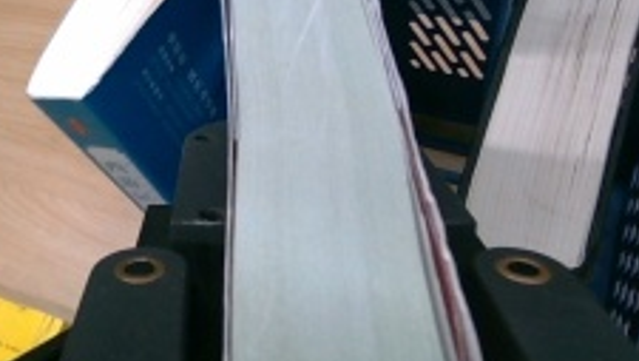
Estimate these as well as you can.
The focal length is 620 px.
camera range to the point at (171, 274): 0.072 m
farther target (the point at (126, 331), the point at (609, 117)): The point at (609, 117)
distance camera to the point at (430, 129): 0.464 m
further back: the point at (302, 157) or the point at (475, 81): The point at (475, 81)
the point at (55, 100) camera distance: 0.212 m
the point at (302, 157) to the point at (475, 81) dist: 0.356 m
